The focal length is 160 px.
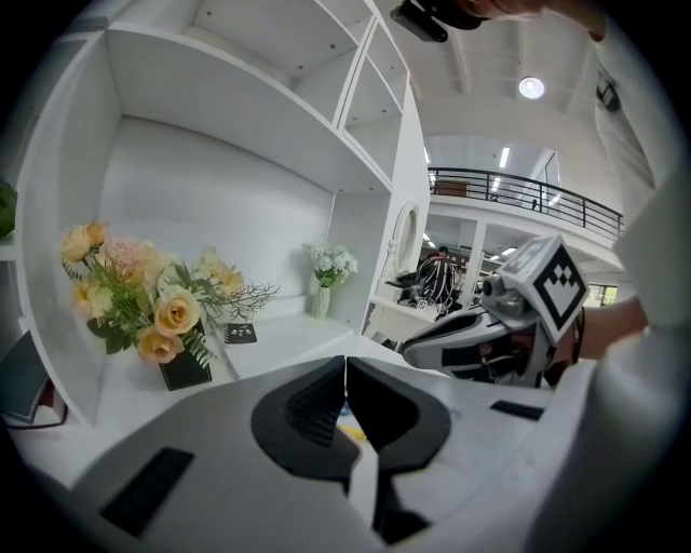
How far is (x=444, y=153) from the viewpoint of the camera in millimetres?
3582

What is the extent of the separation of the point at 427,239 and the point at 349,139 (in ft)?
18.537

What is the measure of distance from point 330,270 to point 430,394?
471mm

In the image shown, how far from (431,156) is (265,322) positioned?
5.680m

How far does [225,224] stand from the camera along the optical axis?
0.358m

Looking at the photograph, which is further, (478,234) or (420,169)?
(478,234)

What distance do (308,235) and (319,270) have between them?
15.0cm

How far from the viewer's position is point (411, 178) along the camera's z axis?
1.301 m

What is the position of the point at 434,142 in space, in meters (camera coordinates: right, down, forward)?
(2.632, -4.003, 3.660)

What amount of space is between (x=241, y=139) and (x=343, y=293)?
0.563m

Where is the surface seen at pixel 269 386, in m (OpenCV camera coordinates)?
(-0.034, 0.050, 0.062)

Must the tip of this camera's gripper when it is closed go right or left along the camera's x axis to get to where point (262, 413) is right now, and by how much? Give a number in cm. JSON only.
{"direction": "left", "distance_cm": 3.7}

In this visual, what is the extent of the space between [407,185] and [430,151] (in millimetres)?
4339

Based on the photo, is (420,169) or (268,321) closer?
(268,321)

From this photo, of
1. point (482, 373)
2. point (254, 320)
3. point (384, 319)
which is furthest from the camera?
point (384, 319)

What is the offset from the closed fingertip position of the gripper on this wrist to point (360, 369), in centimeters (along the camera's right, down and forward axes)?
(0.1, 0.2, -2.0)

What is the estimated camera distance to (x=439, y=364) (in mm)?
134

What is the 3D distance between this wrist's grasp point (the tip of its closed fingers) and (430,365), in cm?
8.9

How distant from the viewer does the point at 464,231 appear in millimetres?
3718

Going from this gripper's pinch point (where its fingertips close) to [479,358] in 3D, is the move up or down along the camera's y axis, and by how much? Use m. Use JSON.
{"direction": "down", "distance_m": 0.019}

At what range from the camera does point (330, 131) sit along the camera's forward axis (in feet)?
0.807

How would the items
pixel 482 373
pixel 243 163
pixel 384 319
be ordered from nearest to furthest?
pixel 482 373
pixel 243 163
pixel 384 319

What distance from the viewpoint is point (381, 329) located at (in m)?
1.120

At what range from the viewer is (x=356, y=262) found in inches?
21.39

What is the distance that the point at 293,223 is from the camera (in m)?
0.522

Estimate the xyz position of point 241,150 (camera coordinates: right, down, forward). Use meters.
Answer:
(-0.275, -0.333, 0.322)
